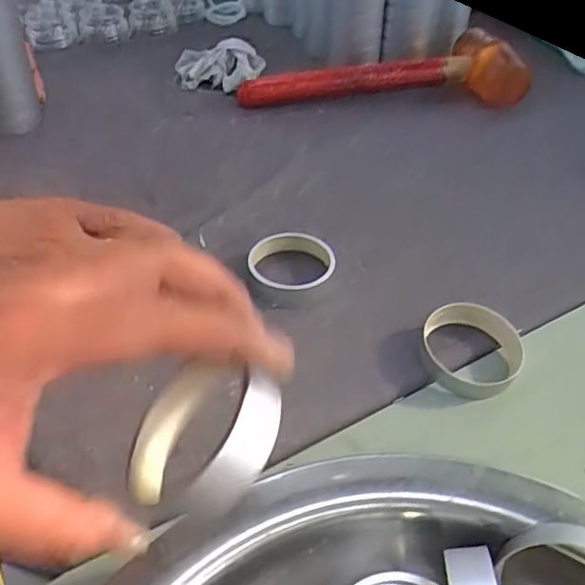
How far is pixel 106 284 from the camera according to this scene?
0.682ft

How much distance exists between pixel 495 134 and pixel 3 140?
486mm

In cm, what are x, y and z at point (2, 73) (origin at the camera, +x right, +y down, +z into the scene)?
(-28.0, -21.2, 58.8)

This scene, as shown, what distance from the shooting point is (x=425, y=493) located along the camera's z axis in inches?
10.96

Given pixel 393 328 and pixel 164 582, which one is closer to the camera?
pixel 164 582

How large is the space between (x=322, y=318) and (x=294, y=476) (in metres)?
0.164

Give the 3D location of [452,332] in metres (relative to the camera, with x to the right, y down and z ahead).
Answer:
(0.110, 0.028, 0.420)

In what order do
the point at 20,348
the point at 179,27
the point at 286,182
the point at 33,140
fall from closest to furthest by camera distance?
1. the point at 20,348
2. the point at 286,182
3. the point at 33,140
4. the point at 179,27

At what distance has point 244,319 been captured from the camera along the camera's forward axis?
0.225m

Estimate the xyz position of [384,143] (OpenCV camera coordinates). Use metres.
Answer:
(0.085, -0.137, 0.562)

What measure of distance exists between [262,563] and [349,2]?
1.911ft

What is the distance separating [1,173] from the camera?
637 millimetres

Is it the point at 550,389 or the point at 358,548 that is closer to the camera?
the point at 358,548

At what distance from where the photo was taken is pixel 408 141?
0.575m

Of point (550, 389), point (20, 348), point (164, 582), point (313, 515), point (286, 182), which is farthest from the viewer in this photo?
point (286, 182)

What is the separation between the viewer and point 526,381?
396 mm

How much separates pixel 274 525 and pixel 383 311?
0.656ft

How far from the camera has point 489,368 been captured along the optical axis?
1.343ft

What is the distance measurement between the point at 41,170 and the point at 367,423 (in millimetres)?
446

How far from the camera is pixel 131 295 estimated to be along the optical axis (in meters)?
0.208

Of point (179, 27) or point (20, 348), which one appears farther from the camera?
point (179, 27)

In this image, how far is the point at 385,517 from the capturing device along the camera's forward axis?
279 mm

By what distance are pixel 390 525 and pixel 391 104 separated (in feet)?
1.438
